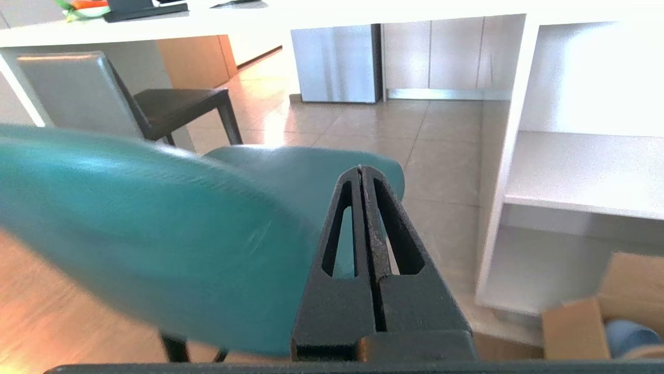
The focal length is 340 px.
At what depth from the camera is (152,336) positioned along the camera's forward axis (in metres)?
1.05

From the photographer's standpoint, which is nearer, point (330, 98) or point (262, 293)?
point (262, 293)

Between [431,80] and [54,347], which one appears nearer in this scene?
[54,347]

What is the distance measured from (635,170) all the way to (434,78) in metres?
1.73

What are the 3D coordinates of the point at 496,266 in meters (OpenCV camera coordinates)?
(0.479, 0.229, 0.985)

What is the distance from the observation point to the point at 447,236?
127.5cm

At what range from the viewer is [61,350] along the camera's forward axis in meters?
1.06

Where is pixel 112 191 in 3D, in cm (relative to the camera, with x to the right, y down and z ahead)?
(-13.4, 0.2, 20.1)

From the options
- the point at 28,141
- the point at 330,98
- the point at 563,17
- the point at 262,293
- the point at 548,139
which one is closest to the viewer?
the point at 28,141

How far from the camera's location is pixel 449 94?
2318 millimetres

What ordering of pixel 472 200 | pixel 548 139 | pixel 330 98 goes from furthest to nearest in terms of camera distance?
pixel 330 98 > pixel 472 200 > pixel 548 139

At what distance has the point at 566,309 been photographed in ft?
2.68

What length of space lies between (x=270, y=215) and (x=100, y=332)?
1224 millimetres

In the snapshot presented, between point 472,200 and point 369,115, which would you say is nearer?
point 472,200

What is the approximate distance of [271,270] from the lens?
0.850 ft

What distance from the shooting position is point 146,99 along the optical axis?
3.742ft

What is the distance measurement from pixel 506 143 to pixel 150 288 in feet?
2.20

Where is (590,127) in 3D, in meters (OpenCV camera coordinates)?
(0.641, -0.156, 0.828)

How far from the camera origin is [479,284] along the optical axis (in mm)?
917

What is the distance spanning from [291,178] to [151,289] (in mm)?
323

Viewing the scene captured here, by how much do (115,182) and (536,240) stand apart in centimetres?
114.9

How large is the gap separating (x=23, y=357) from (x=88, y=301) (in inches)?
8.56

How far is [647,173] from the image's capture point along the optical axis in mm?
699
